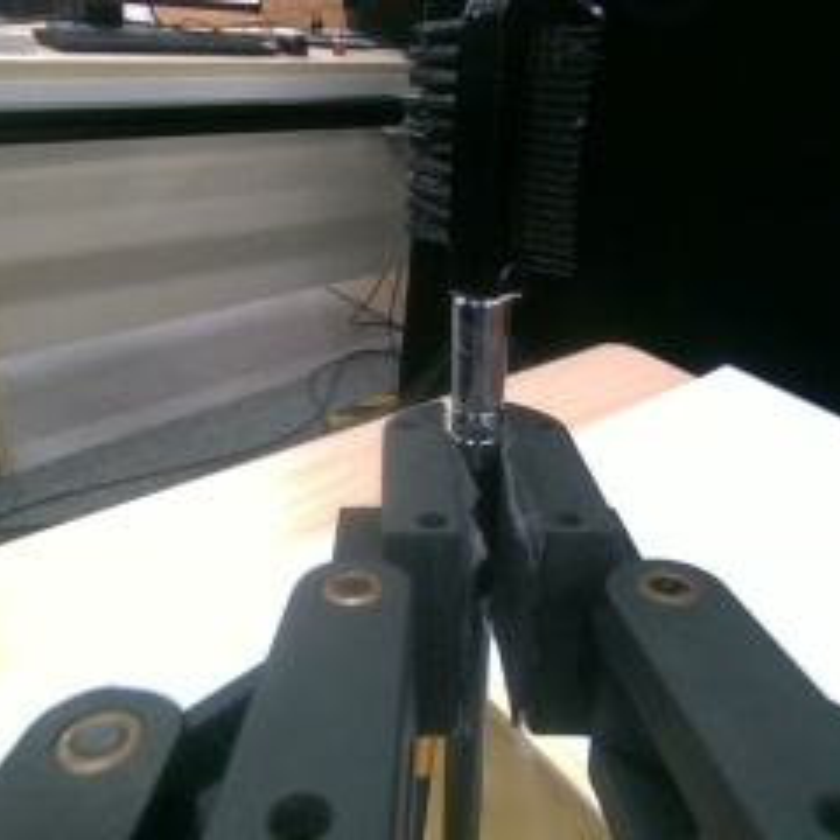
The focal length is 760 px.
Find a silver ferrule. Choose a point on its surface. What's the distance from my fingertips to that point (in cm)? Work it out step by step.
Where the fingertips would meet: at (461, 470), depth ≈ 11.4 cm
Silver ferrule: at (481, 313), depth ≈ 9.1 cm
Forward = object depth − fingertip depth = 9.1 − 11.4 = -2.3 cm
Right of the fingertips ≈ 0.0 cm
Down from the fingertips ≈ -2.0 cm
Distance = √(forward² + right² + down²) = √((-2.3)² + 0.0² + (-2.0)²) = 3.0 cm
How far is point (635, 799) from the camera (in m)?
0.07
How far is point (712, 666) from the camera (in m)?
0.06
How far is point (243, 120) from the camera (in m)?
1.01
